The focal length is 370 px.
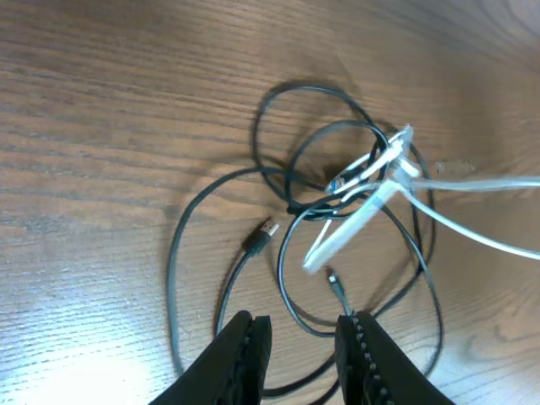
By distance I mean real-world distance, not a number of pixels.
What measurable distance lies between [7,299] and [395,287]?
0.33 m

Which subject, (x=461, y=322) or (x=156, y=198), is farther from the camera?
(x=461, y=322)

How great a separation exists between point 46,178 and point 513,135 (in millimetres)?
566

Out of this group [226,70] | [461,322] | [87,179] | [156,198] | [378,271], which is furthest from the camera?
[461,322]

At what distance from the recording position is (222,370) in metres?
0.07

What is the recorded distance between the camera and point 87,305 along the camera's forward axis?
248 mm

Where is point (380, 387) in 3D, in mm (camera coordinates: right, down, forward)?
(20, 33, 63)

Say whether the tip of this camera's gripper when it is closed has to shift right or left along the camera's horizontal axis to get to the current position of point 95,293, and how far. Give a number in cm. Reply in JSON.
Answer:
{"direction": "left", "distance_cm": 12.2}

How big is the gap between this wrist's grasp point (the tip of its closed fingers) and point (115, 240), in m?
0.20

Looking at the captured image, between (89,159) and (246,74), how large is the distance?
13.3 cm

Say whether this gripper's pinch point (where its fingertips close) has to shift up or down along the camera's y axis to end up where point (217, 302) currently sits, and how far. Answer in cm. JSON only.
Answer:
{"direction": "down", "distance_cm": 4.4}

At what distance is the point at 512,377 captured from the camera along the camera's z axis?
52.3 centimetres

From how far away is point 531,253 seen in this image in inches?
20.85

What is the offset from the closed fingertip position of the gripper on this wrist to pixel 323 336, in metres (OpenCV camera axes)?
(0.043, 0.093, 0.246)

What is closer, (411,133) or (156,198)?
(156,198)

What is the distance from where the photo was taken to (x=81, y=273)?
0.25 metres

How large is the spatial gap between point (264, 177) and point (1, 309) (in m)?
0.19

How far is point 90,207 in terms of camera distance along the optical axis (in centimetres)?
24.7

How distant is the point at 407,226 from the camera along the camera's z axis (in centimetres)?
39.6

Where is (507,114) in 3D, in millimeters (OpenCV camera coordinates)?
(342, -127, 492)

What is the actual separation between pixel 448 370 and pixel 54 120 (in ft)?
1.61

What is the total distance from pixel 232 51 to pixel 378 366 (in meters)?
0.27

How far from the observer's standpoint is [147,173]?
0.26 m

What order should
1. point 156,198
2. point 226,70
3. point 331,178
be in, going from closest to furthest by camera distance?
point 156,198, point 226,70, point 331,178

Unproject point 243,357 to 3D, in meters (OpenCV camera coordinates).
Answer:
(-0.006, 0.034, 0.080)

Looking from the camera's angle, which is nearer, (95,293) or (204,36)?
(95,293)

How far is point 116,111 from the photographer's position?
9.94 inches
